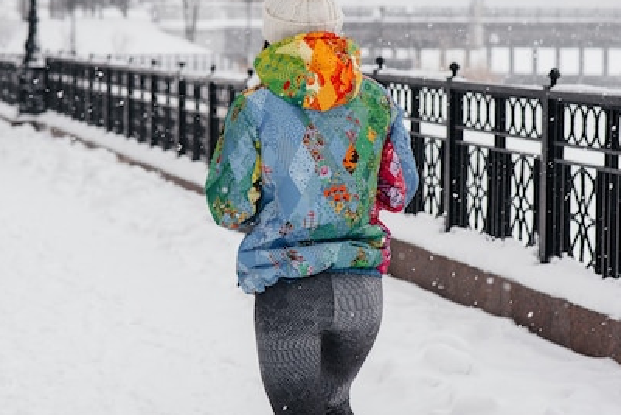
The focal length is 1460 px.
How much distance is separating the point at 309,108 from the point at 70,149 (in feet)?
50.6

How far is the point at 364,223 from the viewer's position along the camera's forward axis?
415cm

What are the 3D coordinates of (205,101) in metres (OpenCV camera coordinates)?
(-1.12, -1.13, 15.56)

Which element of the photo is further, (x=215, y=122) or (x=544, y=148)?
(x=215, y=122)

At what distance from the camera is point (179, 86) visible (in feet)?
53.6

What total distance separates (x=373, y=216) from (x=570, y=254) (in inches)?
157

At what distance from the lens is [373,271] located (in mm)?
4193

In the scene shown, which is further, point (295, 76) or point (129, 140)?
point (129, 140)

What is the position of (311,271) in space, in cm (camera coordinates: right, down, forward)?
(0, 18, 406)

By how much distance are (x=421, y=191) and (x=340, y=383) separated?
585 cm

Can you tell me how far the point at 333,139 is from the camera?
160 inches

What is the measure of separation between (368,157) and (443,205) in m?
5.56

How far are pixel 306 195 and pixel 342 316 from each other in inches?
14.0

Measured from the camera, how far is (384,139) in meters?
4.17

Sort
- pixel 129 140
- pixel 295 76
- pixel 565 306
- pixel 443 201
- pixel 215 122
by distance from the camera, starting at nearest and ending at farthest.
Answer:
pixel 295 76
pixel 565 306
pixel 443 201
pixel 215 122
pixel 129 140

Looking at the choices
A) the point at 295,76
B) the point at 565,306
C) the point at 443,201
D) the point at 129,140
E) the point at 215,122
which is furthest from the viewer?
the point at 129,140

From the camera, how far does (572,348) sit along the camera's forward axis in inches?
299

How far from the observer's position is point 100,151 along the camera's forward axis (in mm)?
18546

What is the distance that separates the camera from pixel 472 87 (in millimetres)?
8986

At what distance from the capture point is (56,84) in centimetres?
2396

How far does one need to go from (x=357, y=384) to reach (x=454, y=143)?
8.24 feet

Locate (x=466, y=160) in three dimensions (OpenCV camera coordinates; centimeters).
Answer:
(99, -30, 927)

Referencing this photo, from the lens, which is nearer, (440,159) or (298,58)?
(298,58)
